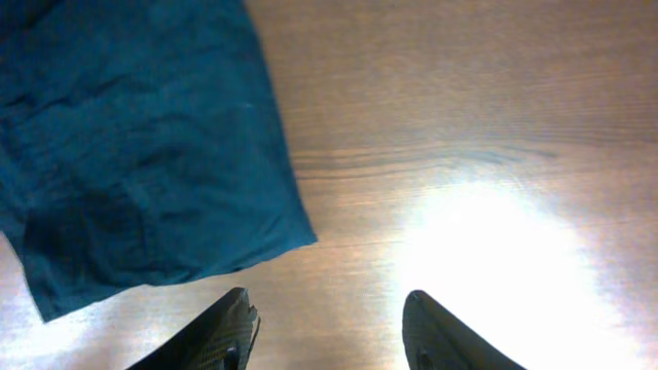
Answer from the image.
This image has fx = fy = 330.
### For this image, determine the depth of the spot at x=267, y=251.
Approx. 13.5 in.

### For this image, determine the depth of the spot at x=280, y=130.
Approx. 12.4 in.

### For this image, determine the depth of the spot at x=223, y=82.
Approx. 11.9 in.

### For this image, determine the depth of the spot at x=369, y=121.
Approx. 12.3 in.

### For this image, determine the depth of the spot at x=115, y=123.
Approx. 12.4 in.

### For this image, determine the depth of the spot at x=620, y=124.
Approx. 12.2 in.

